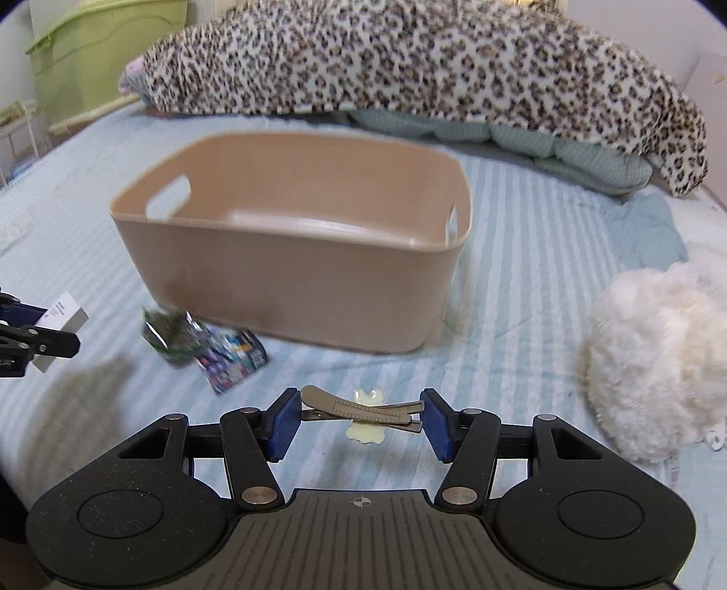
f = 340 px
**How long would a straight line from the box at 232,361 to the surface at 569,157 be?**
0.725 m

**The leopard-print blanket at 409,64: how much farther than the bin at 291,286?**
0.279 m

**i need the depth for the packet at 168,334**
0.252 m

**What's the z-distance of the surface at 487,354 from the camera?**
0.283 m

**Compute the depth of the box at 232,361 in camera coordinates.**
0.236 m

**Tell me the distance from the camera to the surface at 220,196.**
0.383 m

